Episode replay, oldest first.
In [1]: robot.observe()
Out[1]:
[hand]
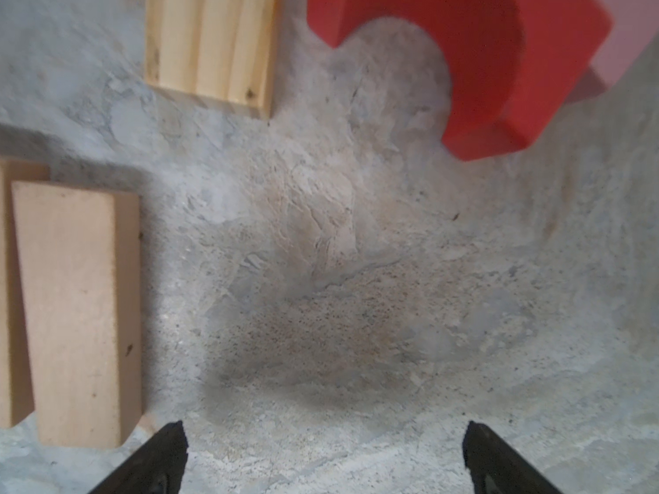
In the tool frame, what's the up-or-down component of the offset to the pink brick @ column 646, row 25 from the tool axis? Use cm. Up 10.7 centimetres
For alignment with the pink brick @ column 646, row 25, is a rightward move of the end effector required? Yes
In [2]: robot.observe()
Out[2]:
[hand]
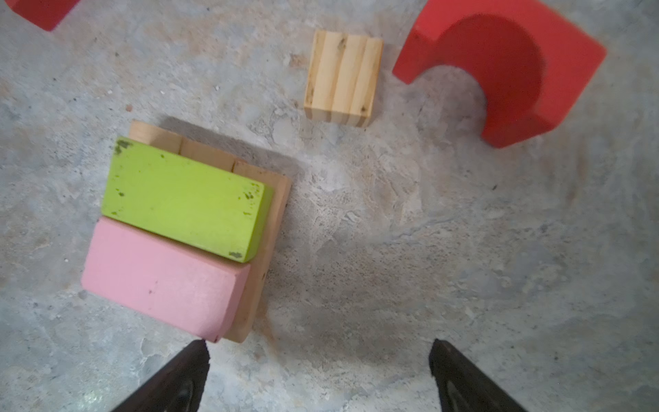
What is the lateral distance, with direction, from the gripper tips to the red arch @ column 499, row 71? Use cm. Right 7.6 centimetres
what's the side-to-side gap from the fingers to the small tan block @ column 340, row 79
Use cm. Right 1.1 centimetres
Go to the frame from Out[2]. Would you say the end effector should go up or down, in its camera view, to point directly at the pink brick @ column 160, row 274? Up
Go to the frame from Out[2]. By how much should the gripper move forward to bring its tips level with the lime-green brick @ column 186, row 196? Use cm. 2.2 centimetres
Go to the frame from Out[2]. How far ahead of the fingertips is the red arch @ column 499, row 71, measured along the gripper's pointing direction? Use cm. 4.8 centimetres
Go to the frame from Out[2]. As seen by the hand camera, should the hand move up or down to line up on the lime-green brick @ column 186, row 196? Up
